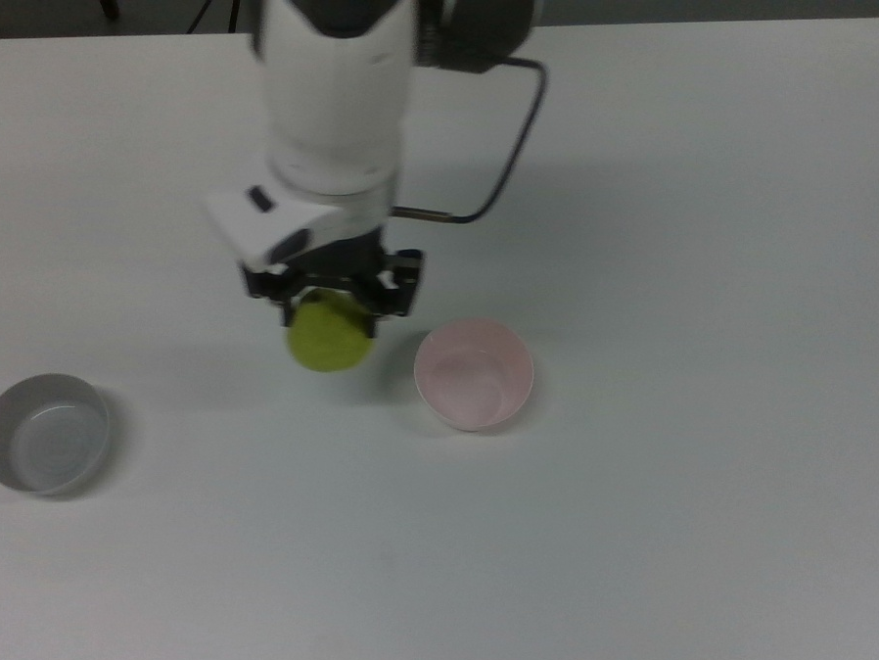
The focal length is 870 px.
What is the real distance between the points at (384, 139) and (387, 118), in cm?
2.1
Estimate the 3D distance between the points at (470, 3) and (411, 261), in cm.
20.5
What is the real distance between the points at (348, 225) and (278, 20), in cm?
15.2
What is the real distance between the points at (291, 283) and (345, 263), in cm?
7.8
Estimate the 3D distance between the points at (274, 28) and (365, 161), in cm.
9.9
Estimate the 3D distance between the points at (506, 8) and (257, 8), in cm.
14.8
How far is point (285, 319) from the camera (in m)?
0.737
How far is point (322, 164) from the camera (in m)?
0.520
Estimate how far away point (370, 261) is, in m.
0.639
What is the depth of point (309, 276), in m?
0.663
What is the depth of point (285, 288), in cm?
68.4
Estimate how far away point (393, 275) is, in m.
0.677
